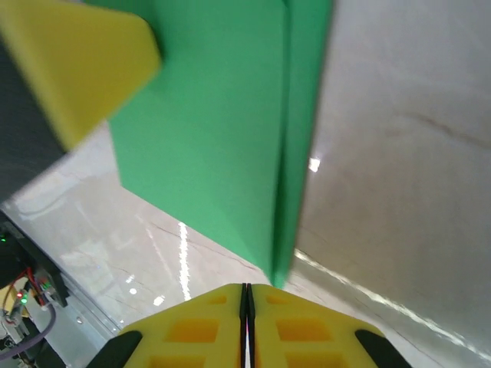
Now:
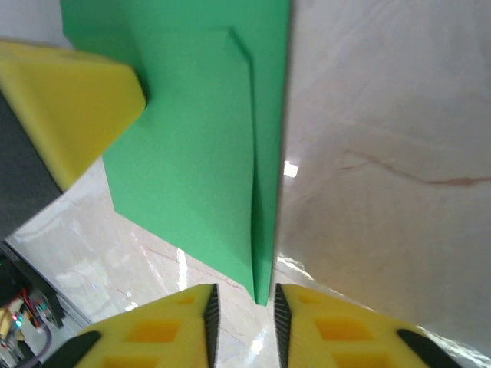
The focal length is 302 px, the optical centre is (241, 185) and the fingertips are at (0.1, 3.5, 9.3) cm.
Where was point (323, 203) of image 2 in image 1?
[361, 174]
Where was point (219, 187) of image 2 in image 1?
[238, 159]
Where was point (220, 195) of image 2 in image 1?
[239, 167]
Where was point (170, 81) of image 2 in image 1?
[189, 35]
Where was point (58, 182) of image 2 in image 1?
[60, 142]
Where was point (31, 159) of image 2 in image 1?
[30, 113]
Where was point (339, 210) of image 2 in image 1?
[379, 182]
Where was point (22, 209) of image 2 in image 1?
[21, 171]
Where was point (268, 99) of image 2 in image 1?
[305, 51]
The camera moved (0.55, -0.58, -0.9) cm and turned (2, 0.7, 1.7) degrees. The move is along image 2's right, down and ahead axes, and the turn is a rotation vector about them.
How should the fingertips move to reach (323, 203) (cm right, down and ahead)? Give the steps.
Match in image 1: (361, 174)
Lens distortion: small
Without the rotation = (361, 174) rotated by (-2, -0.7, -1.7) degrees = (356, 181)
Parallax in x = 356 - 323 = 33 px
Pixels from centre = 356 - 241 = 115 px
Depth = (focal length * move right - pixels from centre * move ahead) / parallax = (302 * 0.55 - 115 * (-0.9)) / 33 = (166.1 - (-103.5)) / 33 = 269.6 / 33 = 8.2 cm
Right of the camera = (x - centre x) * depth / focal length = (323 - 241) * 8.2 / 302 = 2.2 cm
Down from the camera = (y - centre y) * depth / focal length = (203 - 185) * 8.2 / 302 = 0.5 cm
Offset = (right, down, depth) - fingertips = (2.2, 0.5, 8.2) - (0.1, 3.5, 9.3) = (2.1, -3.0, -1.1) cm
Between the fingers? no
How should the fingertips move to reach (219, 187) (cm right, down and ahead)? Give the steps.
Match in image 1: (238, 159)
Lens distortion: small
Without the rotation = (238, 159) rotated by (-2, -0.7, -1.7) degrees = (234, 170)
Parallax in y = 170 - 187 = -17 px
Pixels from centre = 170 - 185 = -15 px
Depth = (focal length * move down - pixels from centre * move ahead) / parallax = (302 * (-0.58) - (-15) * (-0.9)) / (-17) = (-175.16 - 13.5) / (-17) = -188.66 / (-17) = 11.1 cm
Right of the camera = (x - centre x) * depth / focal length = (219 - 241) * 11.1 / 302 = -0.8 cm
Down from the camera = (y - centre y) * depth / focal length = (187 - 185) * 11.1 / 302 = 0.1 cm
Offset = (right, down, depth) - fingertips = (-0.8, 0.1, 11.1) - (0.1, 3.5, 9.3) = (-0.9, -3.4, 1.8) cm
Between the fingers? no
